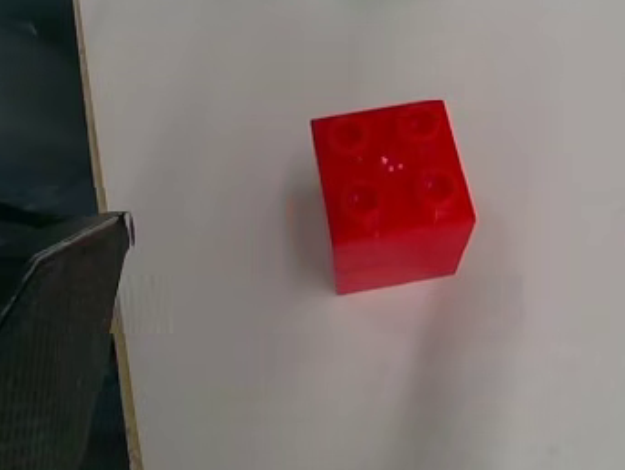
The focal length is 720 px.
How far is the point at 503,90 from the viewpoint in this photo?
0.660ft

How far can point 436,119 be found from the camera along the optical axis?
0.512 feet

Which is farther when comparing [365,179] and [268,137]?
[268,137]

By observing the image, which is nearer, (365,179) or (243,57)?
(365,179)

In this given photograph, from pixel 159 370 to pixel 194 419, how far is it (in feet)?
0.048

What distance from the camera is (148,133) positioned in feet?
0.659

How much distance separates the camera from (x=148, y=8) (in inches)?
8.64

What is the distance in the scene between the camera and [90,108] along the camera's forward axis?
207 millimetres

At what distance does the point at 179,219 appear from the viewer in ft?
0.622

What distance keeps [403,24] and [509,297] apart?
0.089 metres

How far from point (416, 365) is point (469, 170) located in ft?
0.178

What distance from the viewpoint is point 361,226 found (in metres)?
0.148

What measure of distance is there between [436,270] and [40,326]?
0.113 metres

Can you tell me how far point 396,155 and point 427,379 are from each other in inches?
2.15

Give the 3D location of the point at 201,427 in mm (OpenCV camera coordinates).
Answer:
(-25, 44, 168)

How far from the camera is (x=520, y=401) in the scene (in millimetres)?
168

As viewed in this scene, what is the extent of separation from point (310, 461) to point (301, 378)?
19 millimetres

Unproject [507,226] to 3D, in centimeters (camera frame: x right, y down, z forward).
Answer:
(5.0, -0.2, 18.3)

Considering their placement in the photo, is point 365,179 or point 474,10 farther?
point 474,10

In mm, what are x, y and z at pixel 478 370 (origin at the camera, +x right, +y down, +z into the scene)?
(39, 32, 171)

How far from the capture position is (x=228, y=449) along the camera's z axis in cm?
16.6
